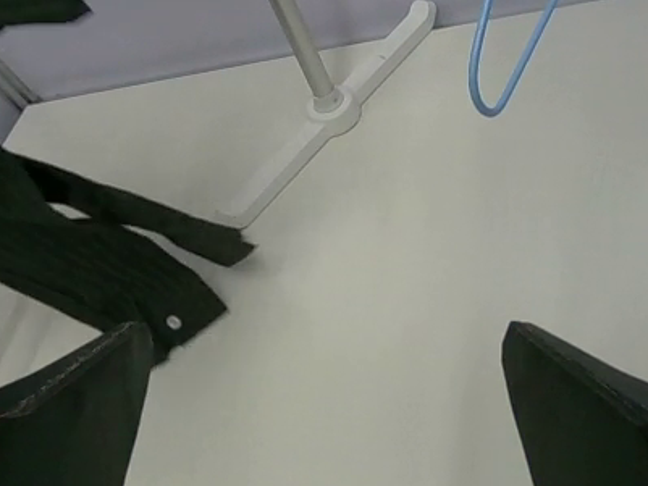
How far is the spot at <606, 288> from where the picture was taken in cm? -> 49.9 centimeters
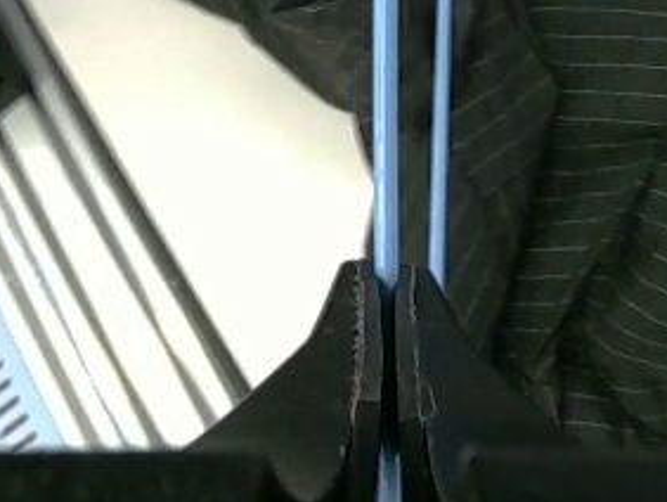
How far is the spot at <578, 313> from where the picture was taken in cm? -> 39.2 centimeters
